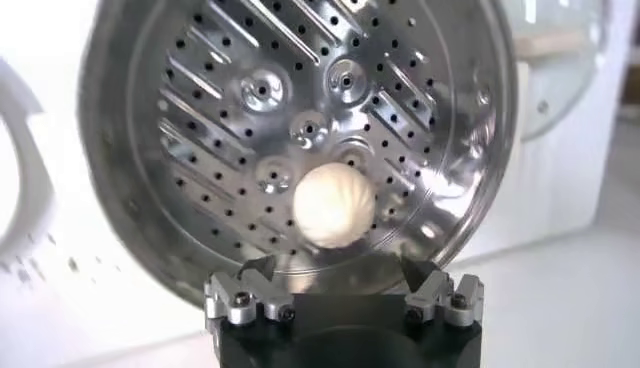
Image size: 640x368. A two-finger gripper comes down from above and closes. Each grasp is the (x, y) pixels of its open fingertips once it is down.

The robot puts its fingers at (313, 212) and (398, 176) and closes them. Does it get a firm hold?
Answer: No

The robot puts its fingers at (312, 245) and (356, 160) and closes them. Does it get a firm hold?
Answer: Yes

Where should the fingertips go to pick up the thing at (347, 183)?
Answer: [[292, 232], [373, 174]]

